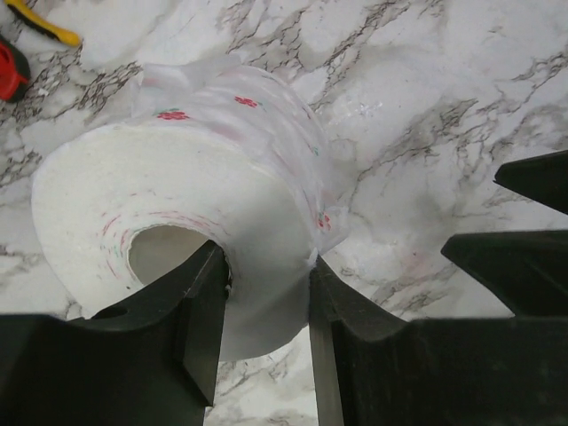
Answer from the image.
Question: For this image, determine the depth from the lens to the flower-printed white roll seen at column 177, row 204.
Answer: 4.5 in

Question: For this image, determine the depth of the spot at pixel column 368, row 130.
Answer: 12.7 in

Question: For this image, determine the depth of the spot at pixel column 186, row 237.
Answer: 5.7 in

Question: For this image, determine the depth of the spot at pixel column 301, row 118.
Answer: 6.7 in

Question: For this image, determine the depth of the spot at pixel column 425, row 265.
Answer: 13.2 in

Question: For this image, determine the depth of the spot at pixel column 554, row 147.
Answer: 13.1 in

